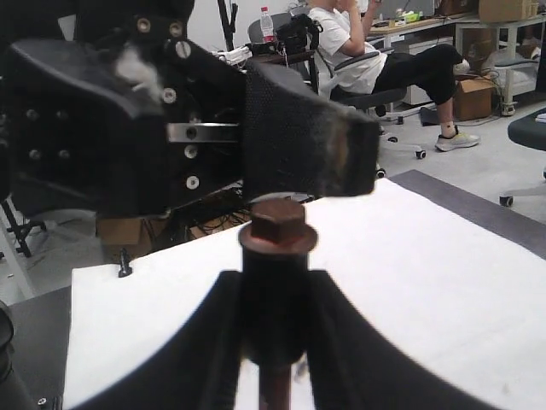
- If you measured from the camera, how much farther would the spot at pixel (x=519, y=164) be than the spot at pixel (x=126, y=16)? Report lengths in meters. No need to be exact.
= 2.1
- At what distance from the camera does the spot at pixel (x=338, y=83) appear? Report lengths in meters. No need to be exact.
= 2.3
- Compute the depth of the spot at pixel (x=402, y=312) in camera coordinates. Report lengths in meters. No need to be exact.
= 0.5
- Is the spot at pixel (x=153, y=278) less than 1 m out from the lens?
= Yep
- From the camera, how far is the spot at pixel (x=409, y=137)? Report lengths in meters. No need to be exact.
= 2.9
- What's the distance from my viewpoint to the spot at pixel (x=497, y=86)? Report lengths in meters. No need to be exact.
= 2.8
- Length of the straight line joining the spot at pixel (x=338, y=83) and the spot at pixel (x=402, y=312)? Report lengths in meters. No need to be exact.
= 2.0
